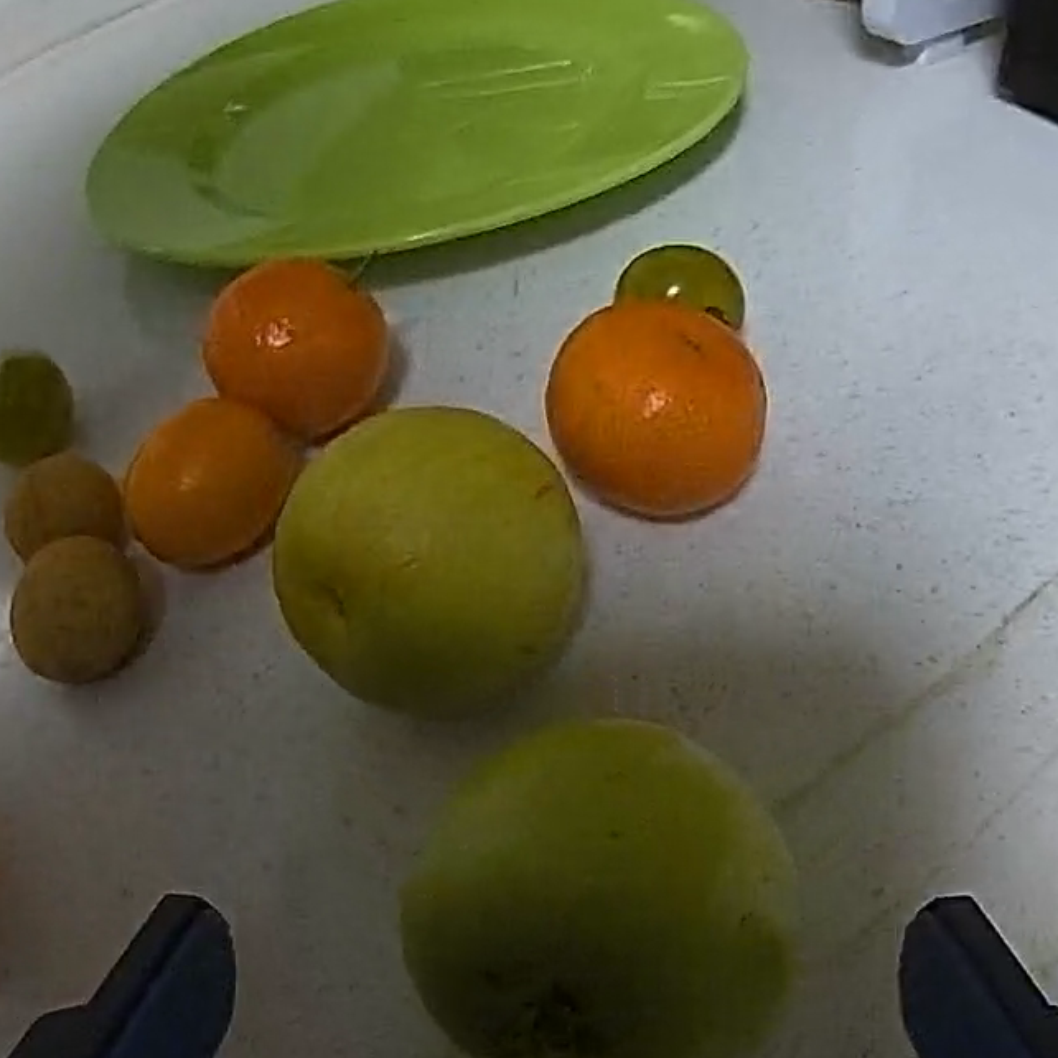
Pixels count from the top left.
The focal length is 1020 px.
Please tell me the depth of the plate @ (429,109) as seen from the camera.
Roughly 0.315 metres
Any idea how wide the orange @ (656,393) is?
Roughly 0.041 metres
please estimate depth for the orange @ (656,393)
Roughly 0.176 metres
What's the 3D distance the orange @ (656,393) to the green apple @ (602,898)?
Roughly 0.099 metres
